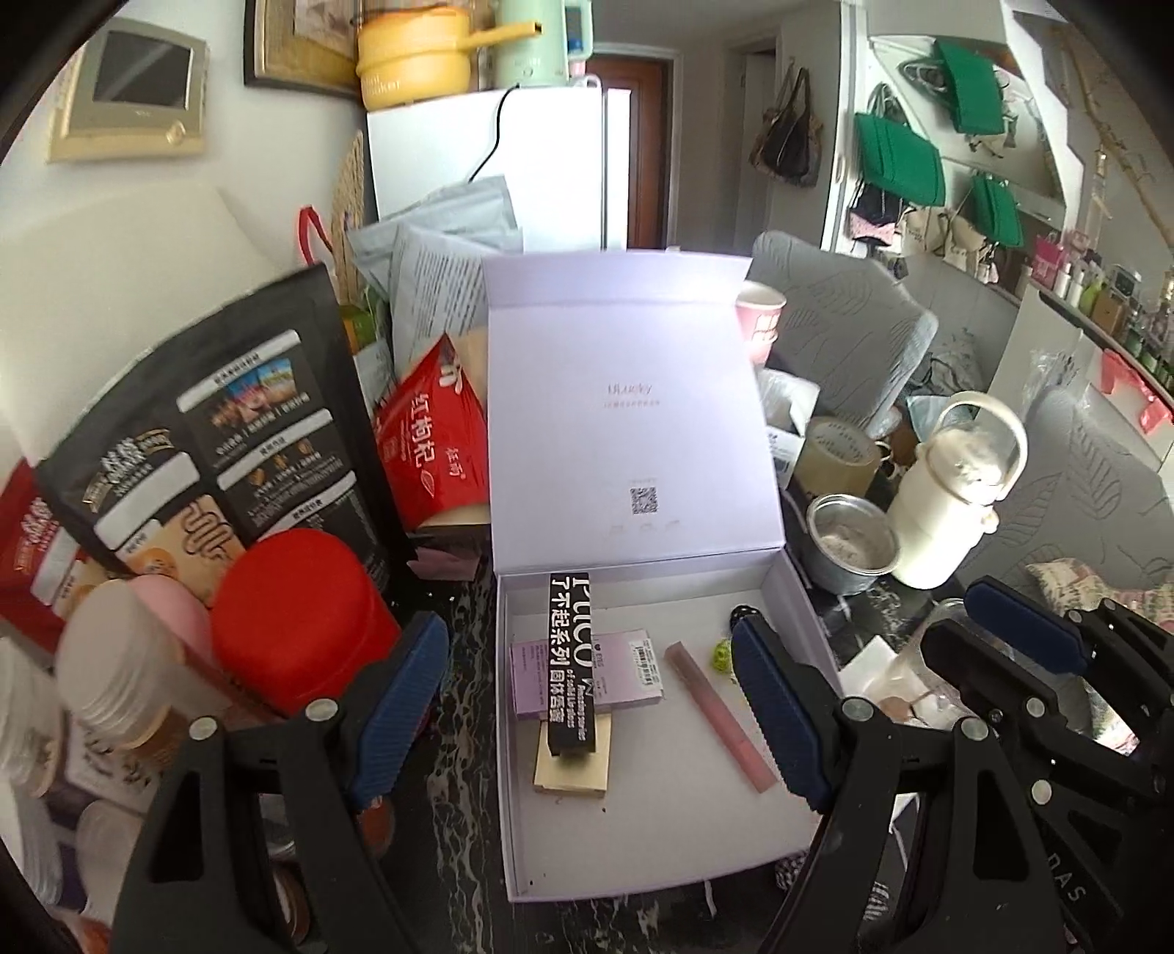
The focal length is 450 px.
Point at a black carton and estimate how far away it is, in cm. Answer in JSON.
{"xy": [569, 661], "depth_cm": 24.7}
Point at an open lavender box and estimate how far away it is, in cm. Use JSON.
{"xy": [646, 845], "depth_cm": 22.1}
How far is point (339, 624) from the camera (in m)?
0.189
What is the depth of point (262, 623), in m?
0.175
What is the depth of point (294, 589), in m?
0.191
